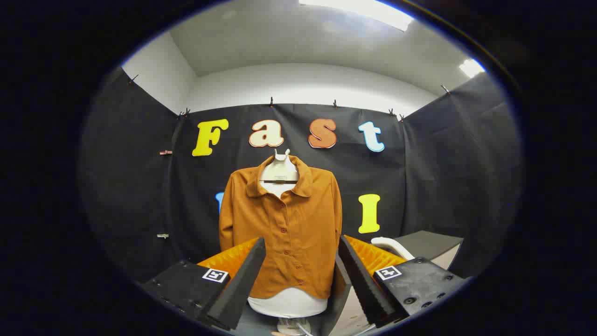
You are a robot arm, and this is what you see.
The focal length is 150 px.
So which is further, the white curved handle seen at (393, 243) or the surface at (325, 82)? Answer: surface at (325, 82)
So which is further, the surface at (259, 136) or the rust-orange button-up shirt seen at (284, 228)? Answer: surface at (259, 136)
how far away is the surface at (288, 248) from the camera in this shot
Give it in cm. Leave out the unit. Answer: 44.1
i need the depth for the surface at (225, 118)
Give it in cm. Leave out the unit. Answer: 94.2
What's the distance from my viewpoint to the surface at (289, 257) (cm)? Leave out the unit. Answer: 43.0
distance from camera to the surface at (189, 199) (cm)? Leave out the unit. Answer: 78.4
